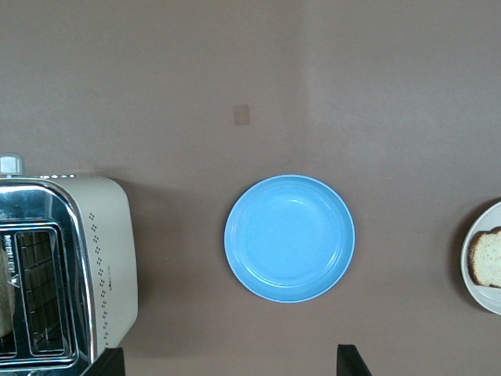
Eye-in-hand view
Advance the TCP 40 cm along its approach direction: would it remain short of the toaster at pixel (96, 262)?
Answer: No
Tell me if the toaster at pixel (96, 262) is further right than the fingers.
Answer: No
